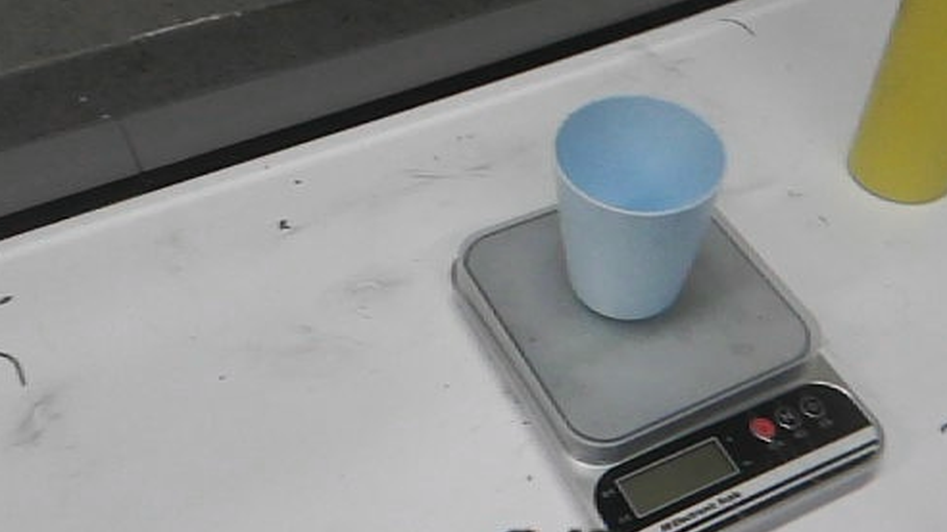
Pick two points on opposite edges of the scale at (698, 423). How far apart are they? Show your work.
Actual span: about 14.4 cm
Edges: (542, 432), (785, 288)
Span in the image = sqrt((785 - 542)^2 + (432 - 288)^2) = 282 px
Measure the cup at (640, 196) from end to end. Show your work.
Actual span: about 10.0 cm
Edges: (640, 96), (640, 317)
Span in the image = 317 - 96 = 221 px
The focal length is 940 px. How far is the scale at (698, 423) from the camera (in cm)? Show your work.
Depth = focal length * actual span / span in the image = 940 * 14.4 / 282 = 48.0 cm
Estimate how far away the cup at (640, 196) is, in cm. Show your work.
Depth = focal length * actual span / span in the image = 940 * 10.0 / 221 = 42.5 cm
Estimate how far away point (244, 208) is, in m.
0.542
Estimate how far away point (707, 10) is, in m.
0.682
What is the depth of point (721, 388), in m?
0.437
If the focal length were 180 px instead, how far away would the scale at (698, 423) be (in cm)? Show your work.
Depth = focal length * actual span / span in the image = 180 * 14.4 / 282 = 9.2 cm
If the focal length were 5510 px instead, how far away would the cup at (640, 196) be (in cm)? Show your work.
Depth = focal length * actual span / span in the image = 5510 * 10.0 / 221 = 249.3 cm
